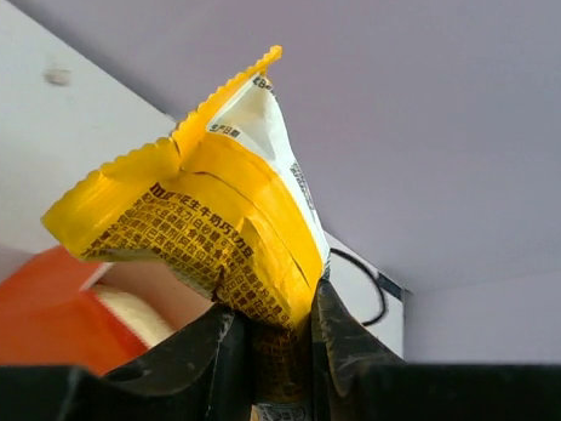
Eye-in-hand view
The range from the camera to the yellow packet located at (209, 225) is 0.112 m.
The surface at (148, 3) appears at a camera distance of 0.551 m.
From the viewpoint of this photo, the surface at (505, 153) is 0.674 m away.
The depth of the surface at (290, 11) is 0.534 m.
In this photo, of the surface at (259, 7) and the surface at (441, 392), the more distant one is the surface at (259, 7).
